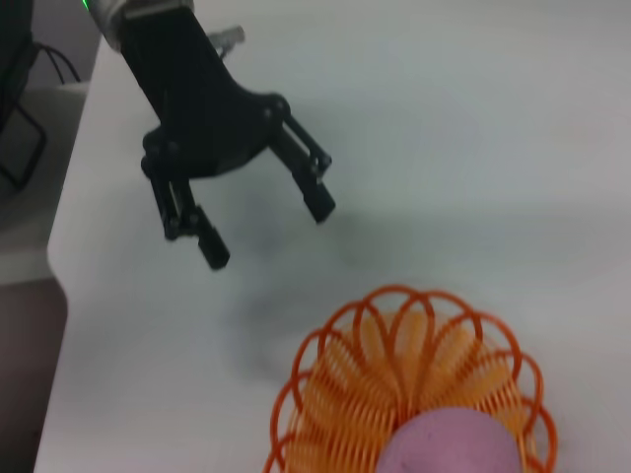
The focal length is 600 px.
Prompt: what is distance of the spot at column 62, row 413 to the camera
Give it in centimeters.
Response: I'd say 32.9 centimeters.

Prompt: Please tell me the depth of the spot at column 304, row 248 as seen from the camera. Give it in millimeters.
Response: 404 millimeters from the camera.

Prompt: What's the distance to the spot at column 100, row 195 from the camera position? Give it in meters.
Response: 0.444 meters from the camera.

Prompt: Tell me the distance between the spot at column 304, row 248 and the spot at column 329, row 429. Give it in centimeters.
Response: Straight line: 13.6 centimeters.

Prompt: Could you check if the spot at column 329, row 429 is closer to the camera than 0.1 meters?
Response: No

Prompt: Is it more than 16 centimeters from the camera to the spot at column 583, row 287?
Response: Yes

